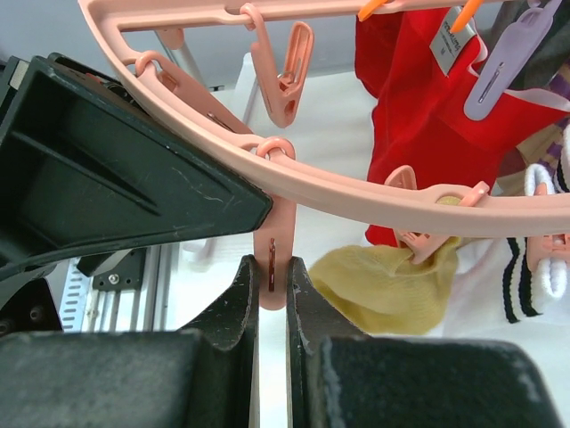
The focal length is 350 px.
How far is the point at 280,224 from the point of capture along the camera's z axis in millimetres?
118

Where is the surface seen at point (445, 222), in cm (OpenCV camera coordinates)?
(4.4, 0.2, 9.6)

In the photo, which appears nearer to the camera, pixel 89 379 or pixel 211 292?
pixel 89 379

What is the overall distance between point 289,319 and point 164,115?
0.239 ft

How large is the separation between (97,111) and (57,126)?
0.050 ft

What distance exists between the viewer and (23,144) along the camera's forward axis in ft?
0.348

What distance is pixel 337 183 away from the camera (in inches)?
3.81

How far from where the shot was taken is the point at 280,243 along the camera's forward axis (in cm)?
12.5

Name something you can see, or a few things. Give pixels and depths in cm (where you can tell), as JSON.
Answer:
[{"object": "peach clip", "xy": [276, 218], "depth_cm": 11.6}, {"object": "red sock", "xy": [419, 125]}]

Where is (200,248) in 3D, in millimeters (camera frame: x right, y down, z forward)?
(-113, 42, 469)

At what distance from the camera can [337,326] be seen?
7.8 cm

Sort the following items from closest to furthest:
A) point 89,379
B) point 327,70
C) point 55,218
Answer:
1. point 89,379
2. point 55,218
3. point 327,70

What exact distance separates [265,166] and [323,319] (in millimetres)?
44

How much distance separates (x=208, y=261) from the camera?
480 mm

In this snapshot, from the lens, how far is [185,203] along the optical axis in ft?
0.368

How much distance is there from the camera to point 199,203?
0.112 meters

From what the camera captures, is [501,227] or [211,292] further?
[211,292]

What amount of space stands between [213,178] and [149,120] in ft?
0.089
